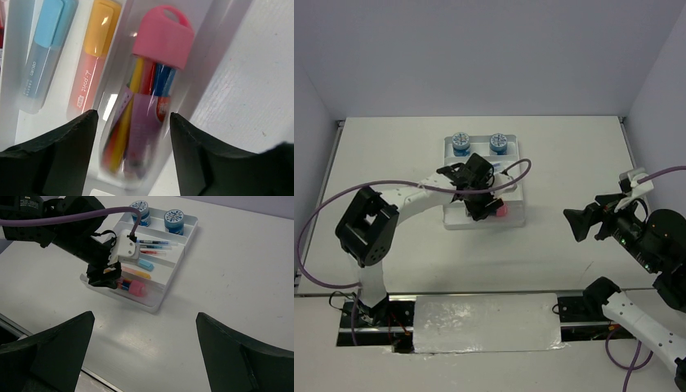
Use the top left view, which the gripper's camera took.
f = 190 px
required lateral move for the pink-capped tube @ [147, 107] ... right
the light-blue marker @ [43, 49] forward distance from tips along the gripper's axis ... 5.5 centimetres
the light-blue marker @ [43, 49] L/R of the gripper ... left
